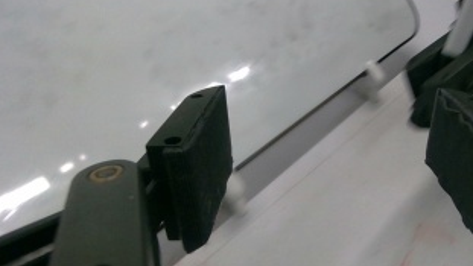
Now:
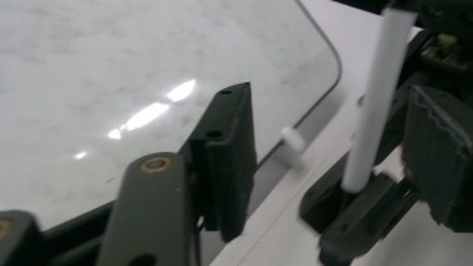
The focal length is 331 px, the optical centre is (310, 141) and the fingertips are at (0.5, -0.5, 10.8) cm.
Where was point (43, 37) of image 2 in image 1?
out of view
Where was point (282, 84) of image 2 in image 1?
[368, 26]
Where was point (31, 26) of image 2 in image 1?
out of view
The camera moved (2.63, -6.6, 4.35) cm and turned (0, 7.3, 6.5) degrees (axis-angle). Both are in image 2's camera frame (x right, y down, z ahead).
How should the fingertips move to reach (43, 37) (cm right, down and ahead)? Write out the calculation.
Same point in image 1: out of view, so can't triangulate
Depth by eye: about 18.3 cm
Right of the camera = (x - centre x) * depth / focal length = (43 - 310) * 18.3 / 331 = -14.8 cm
Down from the camera = (y - centre y) * depth / focal length = (37 - 141) * 18.3 / 331 = -5.7 cm
Offset = (right, down, depth) - fingertips = (-14.8, -5.7, 18.3) - (0.5, -0.5, 10.8) = (-15.3, -5.2, 7.5) cm
Between the fingers? no
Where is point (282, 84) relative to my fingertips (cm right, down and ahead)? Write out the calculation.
Same point in image 1: (368, 26)
Lens distortion: small
Corrected for the turn = (368, 26) rotated by (0, -7.3, -6.5) degrees = (312, 24)
Disparity in y = 24 - 84 = -60 px
Pixels from centre = 24 - 141 = -117 px
Depth = (focal length * move down - pixels from centre * move ahead) / disparity = (331 * (-6.6) - (-117) * 4.35) / (-60) = (-2184.6 - (-508.95)) / (-60) = -1675.65 / (-60) = 27.9 cm
Right of the camera = (x - centre x) * depth / focal length = (282 - 310) * 27.9 / 331 = -2.4 cm
Down from the camera = (y - centre y) * depth / focal length = (84 - 141) * 27.9 / 331 = -4.8 cm
Offset = (right, down, depth) - fingertips = (-2.4, -4.8, 27.9) - (0.5, -0.5, 10.8) = (-2.9, -4.3, 17.1) cm
Between the fingers? no
